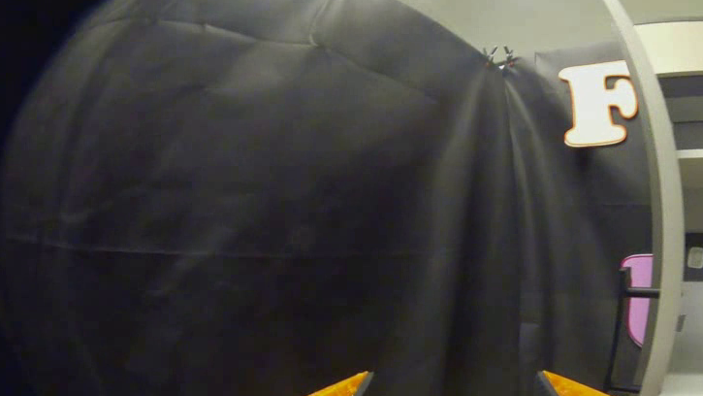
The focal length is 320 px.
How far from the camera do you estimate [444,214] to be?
629mm

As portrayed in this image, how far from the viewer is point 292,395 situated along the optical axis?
14.62 inches

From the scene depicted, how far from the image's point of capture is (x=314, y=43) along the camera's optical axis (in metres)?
0.475

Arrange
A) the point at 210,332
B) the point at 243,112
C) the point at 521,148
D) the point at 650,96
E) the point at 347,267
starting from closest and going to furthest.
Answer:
the point at 650,96 < the point at 210,332 < the point at 243,112 < the point at 347,267 < the point at 521,148

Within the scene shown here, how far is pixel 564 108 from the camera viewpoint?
0.740 metres

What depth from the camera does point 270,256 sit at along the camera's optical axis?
0.406m

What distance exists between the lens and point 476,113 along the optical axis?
0.771 m

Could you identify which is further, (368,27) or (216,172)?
(368,27)

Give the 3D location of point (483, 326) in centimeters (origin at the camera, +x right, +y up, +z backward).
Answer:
(30.7, -35.7, -64.5)

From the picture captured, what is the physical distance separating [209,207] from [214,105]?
0.150m

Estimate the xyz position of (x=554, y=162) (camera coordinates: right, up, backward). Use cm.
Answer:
(56.5, 13.6, -74.9)

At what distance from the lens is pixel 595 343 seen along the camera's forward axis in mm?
543

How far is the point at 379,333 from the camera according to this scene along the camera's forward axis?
486 millimetres

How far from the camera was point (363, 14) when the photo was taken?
551 mm

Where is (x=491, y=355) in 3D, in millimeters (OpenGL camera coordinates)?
(330, -454, -631)

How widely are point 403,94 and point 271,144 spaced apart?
31.1cm

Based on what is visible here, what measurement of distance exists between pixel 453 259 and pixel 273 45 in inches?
23.09

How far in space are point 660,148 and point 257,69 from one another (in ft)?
1.585

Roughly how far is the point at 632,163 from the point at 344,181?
712 mm

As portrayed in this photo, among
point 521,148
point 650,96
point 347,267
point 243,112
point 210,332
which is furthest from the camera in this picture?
point 521,148

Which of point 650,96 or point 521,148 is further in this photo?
point 521,148

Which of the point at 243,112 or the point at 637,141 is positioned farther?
the point at 637,141

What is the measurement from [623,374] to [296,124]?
0.997 m
